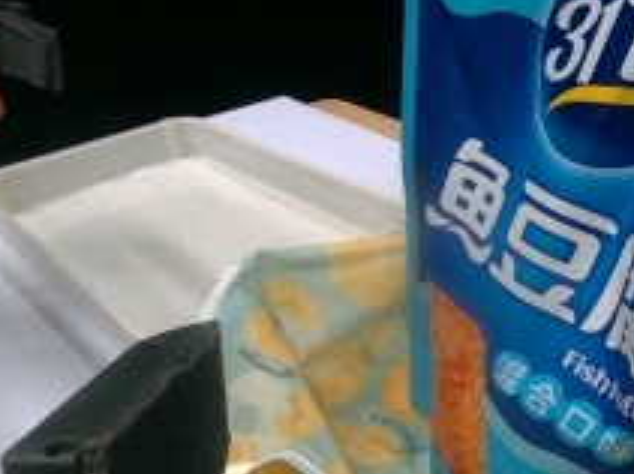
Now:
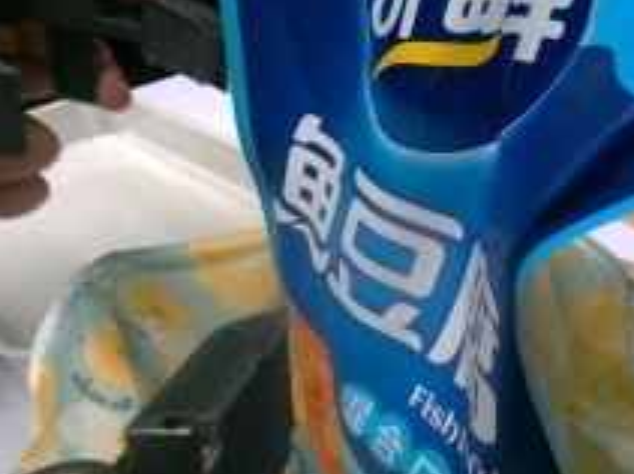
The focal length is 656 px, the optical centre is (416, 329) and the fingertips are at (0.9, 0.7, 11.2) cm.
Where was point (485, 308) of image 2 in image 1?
out of view
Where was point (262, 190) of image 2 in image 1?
[411, 199]
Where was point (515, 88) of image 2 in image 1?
out of view
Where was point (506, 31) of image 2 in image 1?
out of view
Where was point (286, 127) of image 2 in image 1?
[450, 149]
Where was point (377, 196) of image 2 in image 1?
[547, 200]
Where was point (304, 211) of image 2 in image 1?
[460, 216]
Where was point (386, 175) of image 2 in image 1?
[555, 184]
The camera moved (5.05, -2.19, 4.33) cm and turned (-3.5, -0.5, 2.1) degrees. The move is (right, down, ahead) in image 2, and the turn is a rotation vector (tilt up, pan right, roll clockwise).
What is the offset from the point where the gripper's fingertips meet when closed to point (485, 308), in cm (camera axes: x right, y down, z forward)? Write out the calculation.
Same point in image 1: out of view, so can't triangulate
Depth by eye: about 12.8 cm
Right of the camera = (x - centre x) * depth / focal length = (485 - 416) * 12.8 / 656 = 1.3 cm
Down from the camera = (y - centre y) * depth / focal length = (308 - 329) * 12.8 / 656 = -0.4 cm
Offset = (right, down, depth) - fingertips = (1.3, -0.4, 12.8) - (0.9, 0.7, 11.2) = (0.4, -1.1, 1.6) cm
Between the fingers? no
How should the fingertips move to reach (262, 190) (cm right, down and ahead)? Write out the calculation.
Same point in image 1: (411, 199)
Lens distortion: small
Without the rotation = (411, 199) rotated by (3.5, 0.5, -2.1) degrees = (411, 157)
Shift in x = 411 - 262 = 149 px
Pixels from centre = 411 - 416 = -5 px
Depth = (focal length * move right - pixels from centre * move ahead) / shift = (656 * 5.05 - (-5) * 4.33) / 149 = (3312.8 - (-21.65)) / 149 = 3334.45 / 149 = 22.4 cm
Right of the camera = (x - centre x) * depth / focal length = (262 - 416) * 22.4 / 656 = -5.3 cm
Down from the camera = (y - centre y) * depth / focal length = (190 - 329) * 22.4 / 656 = -4.7 cm
Offset = (right, down, depth) - fingertips = (-5.3, -4.7, 22.4) - (0.9, 0.7, 11.2) = (-6.2, -5.4, 11.2) cm
Between the fingers? no
